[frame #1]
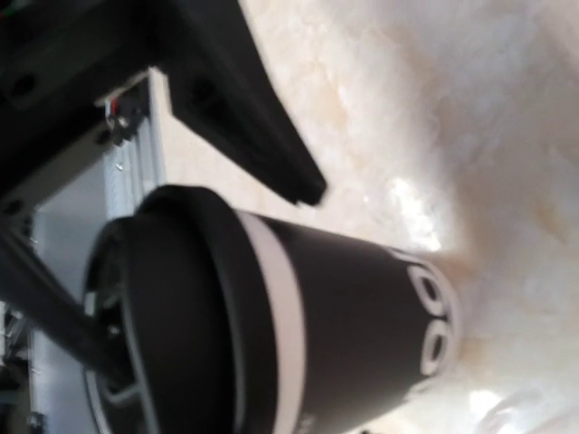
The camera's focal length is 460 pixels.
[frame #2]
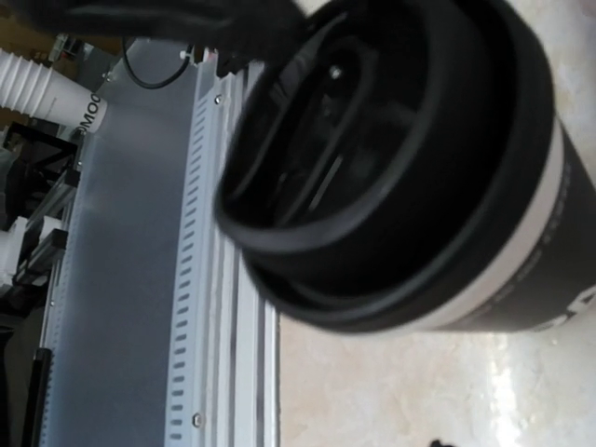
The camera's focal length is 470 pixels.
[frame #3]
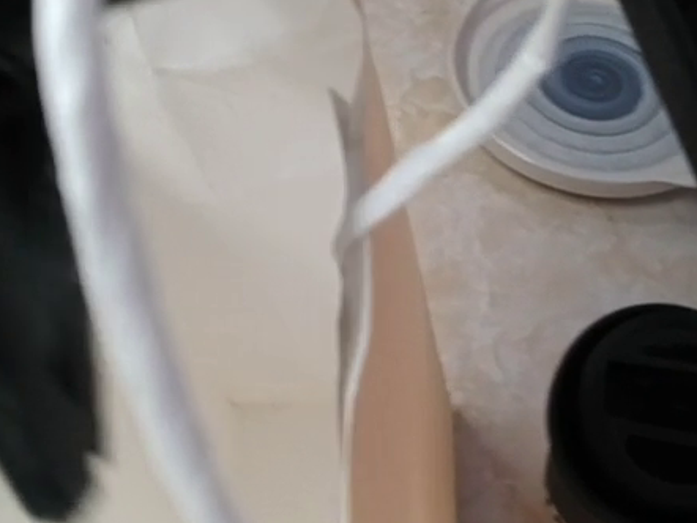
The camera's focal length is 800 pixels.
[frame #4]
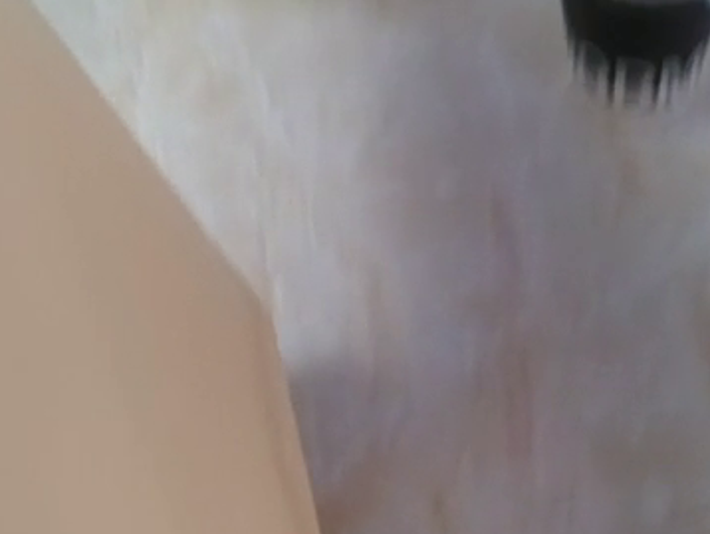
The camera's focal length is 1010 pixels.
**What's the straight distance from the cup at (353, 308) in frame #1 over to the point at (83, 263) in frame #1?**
513 millimeters

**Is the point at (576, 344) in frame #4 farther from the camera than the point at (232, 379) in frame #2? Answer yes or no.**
yes

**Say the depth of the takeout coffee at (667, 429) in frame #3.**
260 millimeters

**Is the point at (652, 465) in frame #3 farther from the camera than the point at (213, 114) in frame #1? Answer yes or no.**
yes

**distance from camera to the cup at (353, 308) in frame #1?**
120 millimeters

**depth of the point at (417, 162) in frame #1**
197 millimeters

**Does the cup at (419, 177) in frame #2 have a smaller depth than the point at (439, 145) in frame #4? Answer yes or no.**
yes

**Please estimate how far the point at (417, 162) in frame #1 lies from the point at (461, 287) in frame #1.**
58 millimeters

